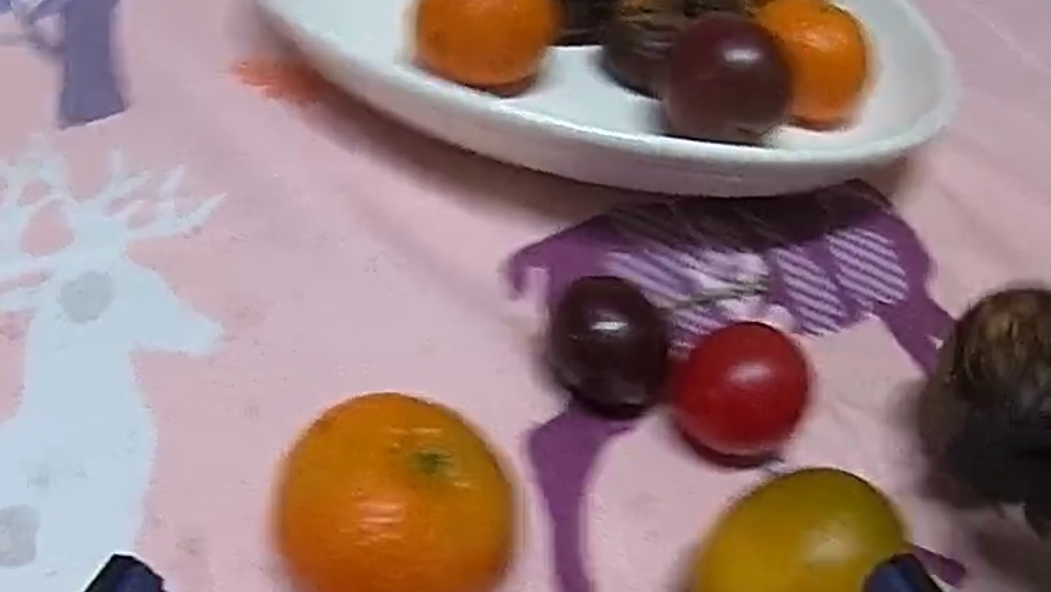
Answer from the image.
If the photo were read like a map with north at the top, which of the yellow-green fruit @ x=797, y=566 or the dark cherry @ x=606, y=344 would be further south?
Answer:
the yellow-green fruit
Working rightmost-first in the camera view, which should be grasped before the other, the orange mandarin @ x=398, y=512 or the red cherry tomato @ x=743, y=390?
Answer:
the red cherry tomato
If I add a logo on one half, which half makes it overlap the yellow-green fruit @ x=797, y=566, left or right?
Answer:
right
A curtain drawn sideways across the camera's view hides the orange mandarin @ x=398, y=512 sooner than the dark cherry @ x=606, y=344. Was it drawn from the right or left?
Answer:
left
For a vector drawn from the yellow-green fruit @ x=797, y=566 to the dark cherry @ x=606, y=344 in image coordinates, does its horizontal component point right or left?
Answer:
left
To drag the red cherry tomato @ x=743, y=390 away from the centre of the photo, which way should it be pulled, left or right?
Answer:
right
